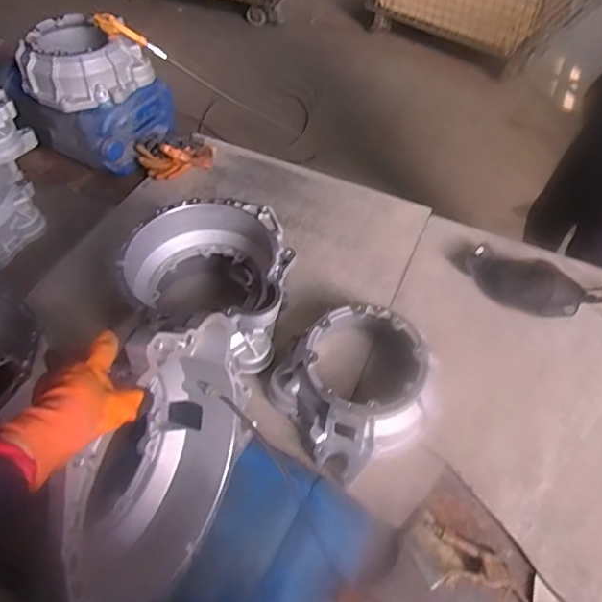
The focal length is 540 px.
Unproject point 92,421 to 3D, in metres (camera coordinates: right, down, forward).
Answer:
(-0.194, 0.107, 0.543)

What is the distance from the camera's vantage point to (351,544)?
0.812m

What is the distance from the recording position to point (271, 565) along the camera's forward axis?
2.645 ft

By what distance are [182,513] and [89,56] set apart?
1210 millimetres

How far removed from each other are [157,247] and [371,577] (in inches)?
30.20

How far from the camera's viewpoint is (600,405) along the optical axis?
46.79 inches

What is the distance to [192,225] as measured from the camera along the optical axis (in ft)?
3.999

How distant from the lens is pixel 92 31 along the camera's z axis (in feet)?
5.143

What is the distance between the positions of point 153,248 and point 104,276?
42.6cm

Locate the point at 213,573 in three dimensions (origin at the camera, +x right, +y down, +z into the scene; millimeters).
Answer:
(-116, 363, 813)

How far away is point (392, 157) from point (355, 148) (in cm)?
17.7

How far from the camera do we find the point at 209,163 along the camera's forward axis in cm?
166.7

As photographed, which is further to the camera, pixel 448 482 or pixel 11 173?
pixel 11 173

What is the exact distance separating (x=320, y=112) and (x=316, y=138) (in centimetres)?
16.0

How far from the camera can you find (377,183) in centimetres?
232.7

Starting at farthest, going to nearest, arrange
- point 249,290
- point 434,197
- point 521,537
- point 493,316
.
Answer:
1. point 434,197
2. point 493,316
3. point 249,290
4. point 521,537

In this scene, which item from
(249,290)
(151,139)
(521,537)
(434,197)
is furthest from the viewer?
(434,197)

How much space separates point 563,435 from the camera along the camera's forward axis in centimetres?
116.0

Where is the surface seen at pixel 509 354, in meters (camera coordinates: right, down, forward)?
(0.497, 0.118, 1.283)

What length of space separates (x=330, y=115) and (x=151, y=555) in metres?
2.140

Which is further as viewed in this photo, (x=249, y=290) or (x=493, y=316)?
(x=493, y=316)

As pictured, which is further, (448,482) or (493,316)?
(493,316)

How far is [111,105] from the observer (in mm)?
1524
